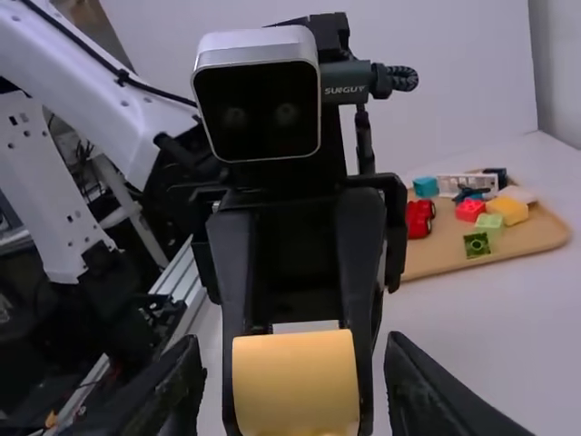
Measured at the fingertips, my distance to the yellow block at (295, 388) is 1.0 centimeters.
